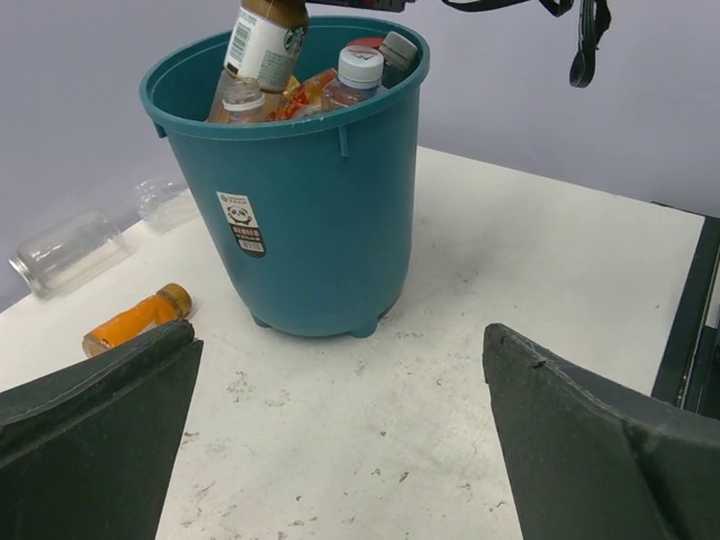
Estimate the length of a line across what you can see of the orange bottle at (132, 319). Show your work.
Actual size ≈ 12.0 cm
Edges: (83, 340), (189, 295)
Size in pixels = √((189 − 83)² + (340 − 295)²) = 115 px
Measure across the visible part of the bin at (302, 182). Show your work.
Actual size ≈ 20.1 cm
Edges: (177, 161), (413, 185)
Size in pixels = √((413 − 177)² + (185 − 161)²) = 237 px
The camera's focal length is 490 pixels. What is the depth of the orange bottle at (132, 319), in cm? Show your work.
Distance from the camera = focal length × actual size ÷ size in pixels = 490 × 12.0 ÷ 115 = 51.1 cm
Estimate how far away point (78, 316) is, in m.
0.604
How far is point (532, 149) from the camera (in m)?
0.775
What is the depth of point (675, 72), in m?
0.608
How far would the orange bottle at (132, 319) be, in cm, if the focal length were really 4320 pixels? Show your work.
Distance from the camera = focal length × actual size ÷ size in pixels = 4320 × 12.0 ÷ 115 = 450.8 cm
